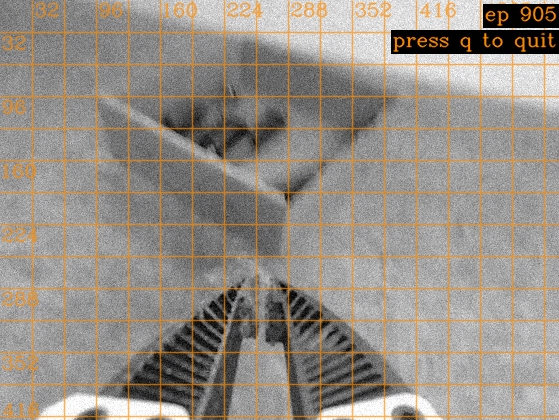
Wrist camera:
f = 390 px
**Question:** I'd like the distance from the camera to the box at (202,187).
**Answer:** 23.8 cm

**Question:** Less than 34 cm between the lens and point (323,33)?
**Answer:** no

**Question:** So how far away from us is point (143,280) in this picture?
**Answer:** 21.9 cm

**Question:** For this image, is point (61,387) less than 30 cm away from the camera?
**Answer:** yes

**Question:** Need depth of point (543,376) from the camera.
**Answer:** 19.9 cm

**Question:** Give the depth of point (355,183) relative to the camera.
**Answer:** 28.9 cm

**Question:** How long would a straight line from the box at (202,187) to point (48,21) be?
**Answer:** 35.8 cm

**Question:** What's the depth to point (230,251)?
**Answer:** 23.7 cm

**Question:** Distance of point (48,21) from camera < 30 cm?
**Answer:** no

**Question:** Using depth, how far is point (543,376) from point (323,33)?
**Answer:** 36.9 cm

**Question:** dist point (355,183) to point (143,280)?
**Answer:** 15.8 cm

